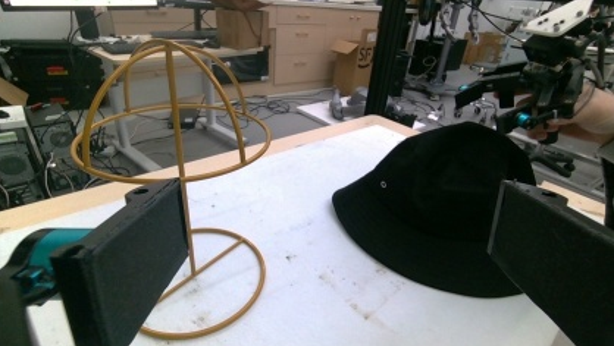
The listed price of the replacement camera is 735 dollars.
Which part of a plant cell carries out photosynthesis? Photosynthesis takes place in the chloroplasts.
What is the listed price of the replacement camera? The replacement camera is listed at 735 dollars.
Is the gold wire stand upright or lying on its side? The gold wire stand is upright.
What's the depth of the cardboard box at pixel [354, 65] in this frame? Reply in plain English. The camera is 2.95 m from the cardboard box at pixel [354, 65].
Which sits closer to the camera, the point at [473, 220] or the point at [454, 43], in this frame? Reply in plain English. It looks like the point at [473, 220] is nearer.
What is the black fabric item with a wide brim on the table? A bucket hat.
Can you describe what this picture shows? A gold wire stand and a black bucket hat sit on a white tabletop between dark gripper fingers, with a cluttered lab or workshop behind them.
